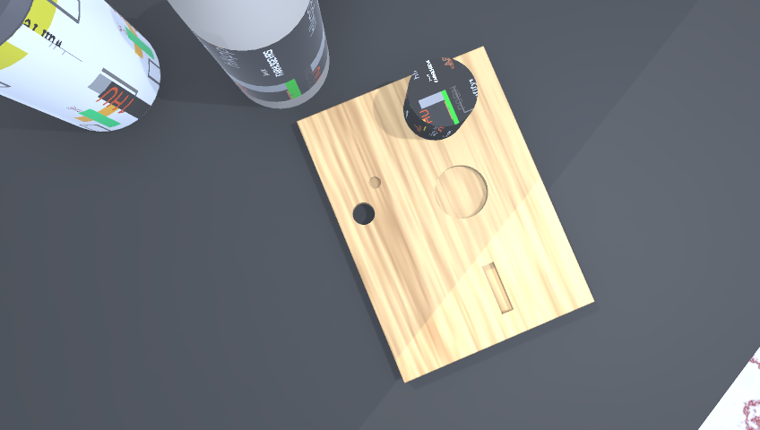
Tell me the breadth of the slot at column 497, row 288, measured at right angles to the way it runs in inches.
~0.3 in.
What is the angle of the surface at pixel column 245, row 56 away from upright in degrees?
~0 deg.
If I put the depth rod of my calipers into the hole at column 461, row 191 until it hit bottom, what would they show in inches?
~0.2 in.
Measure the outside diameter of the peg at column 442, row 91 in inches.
~1.4 in.
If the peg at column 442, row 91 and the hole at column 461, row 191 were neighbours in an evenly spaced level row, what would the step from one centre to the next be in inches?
~2.0 in.
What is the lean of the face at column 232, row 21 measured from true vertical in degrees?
~28 deg.
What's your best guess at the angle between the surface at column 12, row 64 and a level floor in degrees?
~90 deg.
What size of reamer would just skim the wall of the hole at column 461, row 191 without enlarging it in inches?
~1.2 in.
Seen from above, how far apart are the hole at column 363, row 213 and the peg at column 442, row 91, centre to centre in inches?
~2.9 in.
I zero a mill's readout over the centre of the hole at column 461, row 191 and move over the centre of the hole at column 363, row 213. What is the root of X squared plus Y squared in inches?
~2.3 in.
